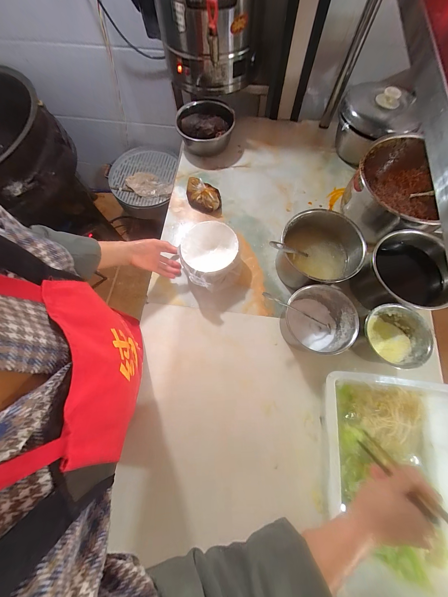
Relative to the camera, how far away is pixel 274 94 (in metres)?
0.809

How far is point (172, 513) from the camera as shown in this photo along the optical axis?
1.506 feet

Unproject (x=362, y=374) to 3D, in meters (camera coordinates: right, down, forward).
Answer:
(0.297, 0.164, 0.441)

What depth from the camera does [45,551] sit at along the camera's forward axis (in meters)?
0.145

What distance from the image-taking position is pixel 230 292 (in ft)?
1.949

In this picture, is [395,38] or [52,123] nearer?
[395,38]

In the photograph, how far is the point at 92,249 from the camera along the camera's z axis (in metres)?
0.440

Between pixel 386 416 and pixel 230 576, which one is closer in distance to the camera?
pixel 230 576

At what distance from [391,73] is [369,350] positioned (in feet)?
3.541

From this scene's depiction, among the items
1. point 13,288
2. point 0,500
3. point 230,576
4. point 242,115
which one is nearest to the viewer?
point 0,500

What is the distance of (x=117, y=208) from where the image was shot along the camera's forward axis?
5.859 ft

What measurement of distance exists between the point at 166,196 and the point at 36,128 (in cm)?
68.7

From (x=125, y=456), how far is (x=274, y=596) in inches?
14.96

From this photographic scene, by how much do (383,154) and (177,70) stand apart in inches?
28.57

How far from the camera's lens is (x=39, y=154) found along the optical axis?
3.466 ft

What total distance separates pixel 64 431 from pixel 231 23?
3.472 ft

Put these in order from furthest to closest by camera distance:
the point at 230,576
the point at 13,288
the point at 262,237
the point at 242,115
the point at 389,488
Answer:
1. the point at 242,115
2. the point at 262,237
3. the point at 389,488
4. the point at 230,576
5. the point at 13,288

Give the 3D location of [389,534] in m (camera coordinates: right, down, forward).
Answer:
(0.214, 0.304, 0.265)

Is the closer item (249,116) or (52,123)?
(249,116)

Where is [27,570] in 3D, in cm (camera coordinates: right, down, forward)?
(-12.8, 17.7, 13.4)

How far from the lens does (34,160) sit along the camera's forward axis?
3.517ft

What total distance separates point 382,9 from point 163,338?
108.0 centimetres

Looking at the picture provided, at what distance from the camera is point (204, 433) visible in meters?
0.514
